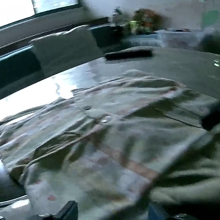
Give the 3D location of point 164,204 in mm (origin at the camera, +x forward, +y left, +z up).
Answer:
(154, -42, -72)

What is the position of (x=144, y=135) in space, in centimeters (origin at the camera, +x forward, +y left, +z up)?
(23.9, -3.8, -2.7)

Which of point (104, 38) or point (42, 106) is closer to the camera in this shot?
point (42, 106)

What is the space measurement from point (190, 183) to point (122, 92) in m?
0.26

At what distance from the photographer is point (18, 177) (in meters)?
0.24

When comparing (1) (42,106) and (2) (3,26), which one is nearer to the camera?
(1) (42,106)

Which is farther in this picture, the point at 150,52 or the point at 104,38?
the point at 104,38

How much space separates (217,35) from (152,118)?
5.347 ft

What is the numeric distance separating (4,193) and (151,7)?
2.17m

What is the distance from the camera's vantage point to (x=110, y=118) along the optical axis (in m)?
0.31

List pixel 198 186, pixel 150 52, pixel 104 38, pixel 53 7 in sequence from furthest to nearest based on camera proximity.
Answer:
pixel 53 7 → pixel 104 38 → pixel 150 52 → pixel 198 186

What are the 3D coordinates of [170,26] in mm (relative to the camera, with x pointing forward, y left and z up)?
(1930, -563, 823)

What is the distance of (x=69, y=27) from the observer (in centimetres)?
259.4

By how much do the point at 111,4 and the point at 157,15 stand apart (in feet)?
2.29

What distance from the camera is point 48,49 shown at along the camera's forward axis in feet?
6.08

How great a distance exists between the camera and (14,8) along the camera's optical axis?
2.38 m

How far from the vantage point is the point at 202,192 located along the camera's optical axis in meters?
0.14

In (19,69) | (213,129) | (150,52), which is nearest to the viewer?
(213,129)

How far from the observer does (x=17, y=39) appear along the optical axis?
7.833 feet

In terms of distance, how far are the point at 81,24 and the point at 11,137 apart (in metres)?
2.56

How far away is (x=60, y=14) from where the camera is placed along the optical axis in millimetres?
2650

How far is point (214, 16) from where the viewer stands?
4.469ft

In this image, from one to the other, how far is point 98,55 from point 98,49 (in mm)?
69
